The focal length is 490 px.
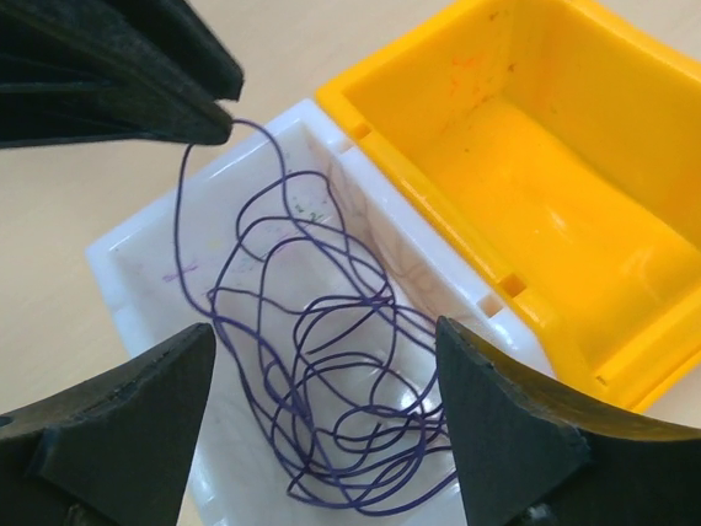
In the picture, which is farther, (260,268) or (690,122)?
(260,268)

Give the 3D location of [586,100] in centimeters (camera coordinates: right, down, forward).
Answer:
(11.2, -7.8, 23.3)

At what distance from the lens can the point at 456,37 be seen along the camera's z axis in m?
0.223

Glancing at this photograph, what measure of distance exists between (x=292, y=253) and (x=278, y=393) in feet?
0.252

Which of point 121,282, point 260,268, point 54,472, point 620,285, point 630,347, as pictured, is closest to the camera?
point 54,472

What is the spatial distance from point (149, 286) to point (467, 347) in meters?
0.159

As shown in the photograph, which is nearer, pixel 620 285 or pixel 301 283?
pixel 620 285

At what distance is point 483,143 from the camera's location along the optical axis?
0.907 feet

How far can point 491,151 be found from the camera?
0.273m

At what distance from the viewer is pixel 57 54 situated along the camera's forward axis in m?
0.113

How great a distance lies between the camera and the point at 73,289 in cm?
29.9

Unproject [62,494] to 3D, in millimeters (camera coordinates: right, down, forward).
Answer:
(-41, 33, 67)

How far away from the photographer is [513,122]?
0.913 feet

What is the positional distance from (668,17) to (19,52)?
0.337 m

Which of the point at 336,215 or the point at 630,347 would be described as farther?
the point at 336,215

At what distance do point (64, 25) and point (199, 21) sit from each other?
4.5cm

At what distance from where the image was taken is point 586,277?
0.765ft

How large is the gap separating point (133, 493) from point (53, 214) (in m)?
0.301

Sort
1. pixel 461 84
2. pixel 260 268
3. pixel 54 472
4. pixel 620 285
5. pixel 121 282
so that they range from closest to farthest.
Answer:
pixel 54 472, pixel 121 282, pixel 620 285, pixel 461 84, pixel 260 268

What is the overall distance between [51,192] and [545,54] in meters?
0.329

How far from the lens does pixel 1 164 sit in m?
0.364

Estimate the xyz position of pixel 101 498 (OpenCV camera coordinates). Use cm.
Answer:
(-4.1, 3.9, 7.8)

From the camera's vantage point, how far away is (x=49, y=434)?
6.6 centimetres
